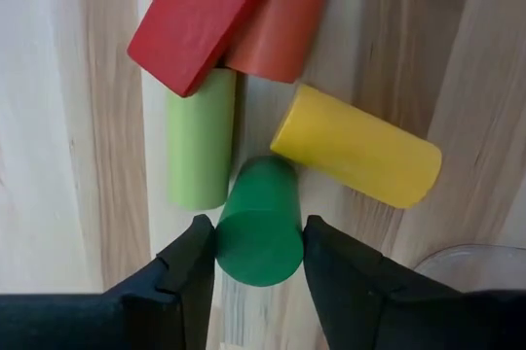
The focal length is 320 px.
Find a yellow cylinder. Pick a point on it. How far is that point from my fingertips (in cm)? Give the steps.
Where the fingertips would meet: at (257, 233), depth ≈ 11.0 cm
Yellow cylinder: at (356, 146), depth ≈ 11.6 cm
Forward = object depth − fingertip depth = 11.6 − 11.0 = 0.6 cm
Right of the fingertips ≈ 3.7 cm
Down from the fingertips ≈ -3.1 cm
Distance = √(forward² + right² + down²) = √(0.6² + 3.7² + (-3.1)²) = 4.9 cm
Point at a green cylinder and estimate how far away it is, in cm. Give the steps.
Location: (260, 233)
Edge pixels: (218, 221), (300, 221)
Size in the image = 300 − 218 = 82 px
Actual size ≈ 2.6 cm
Depth = focal length × actual size ÷ size in the image = 320 × 2.6 ÷ 82 = 10.1 cm
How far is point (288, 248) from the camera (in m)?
0.099
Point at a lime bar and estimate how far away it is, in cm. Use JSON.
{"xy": [199, 136], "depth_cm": 12.6}
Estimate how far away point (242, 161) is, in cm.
15.4
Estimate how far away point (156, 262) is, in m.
0.071
